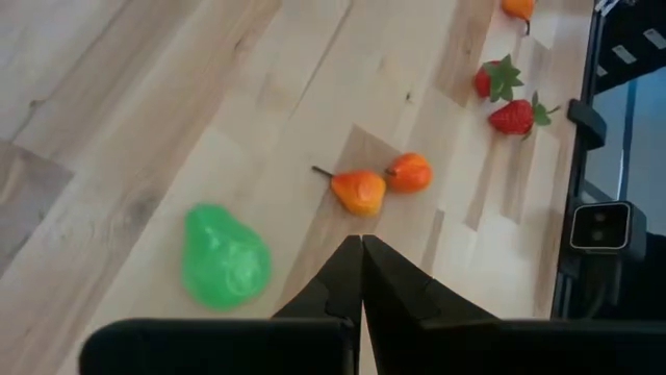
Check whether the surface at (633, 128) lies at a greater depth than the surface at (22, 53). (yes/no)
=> yes
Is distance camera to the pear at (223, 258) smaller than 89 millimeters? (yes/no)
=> no
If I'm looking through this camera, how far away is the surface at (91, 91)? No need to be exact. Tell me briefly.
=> Around 189 millimeters.
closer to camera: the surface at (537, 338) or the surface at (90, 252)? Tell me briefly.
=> Looks like the surface at (537, 338).
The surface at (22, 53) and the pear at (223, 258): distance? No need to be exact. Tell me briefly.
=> Somewhere around 155 millimeters.
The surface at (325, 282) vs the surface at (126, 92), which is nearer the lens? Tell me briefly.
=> The surface at (325, 282) is closest.
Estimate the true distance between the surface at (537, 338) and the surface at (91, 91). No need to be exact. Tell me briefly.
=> Estimated: 233 millimeters.
